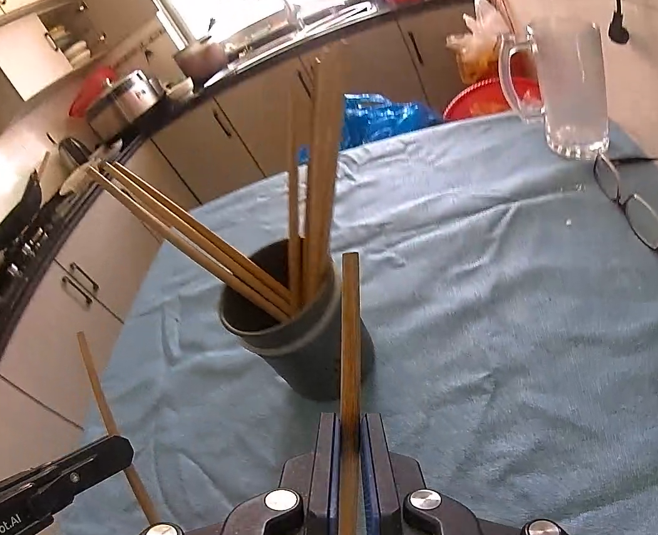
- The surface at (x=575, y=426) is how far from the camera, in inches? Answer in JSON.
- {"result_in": 7.5}
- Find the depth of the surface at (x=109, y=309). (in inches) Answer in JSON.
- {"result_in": 43.6}
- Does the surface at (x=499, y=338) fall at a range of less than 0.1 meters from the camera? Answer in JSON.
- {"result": false}
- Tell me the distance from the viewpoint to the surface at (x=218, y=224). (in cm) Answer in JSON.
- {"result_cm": 56.3}
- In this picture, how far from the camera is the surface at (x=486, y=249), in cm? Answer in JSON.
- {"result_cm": 32.2}
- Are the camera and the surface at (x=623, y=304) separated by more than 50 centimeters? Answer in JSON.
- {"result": false}
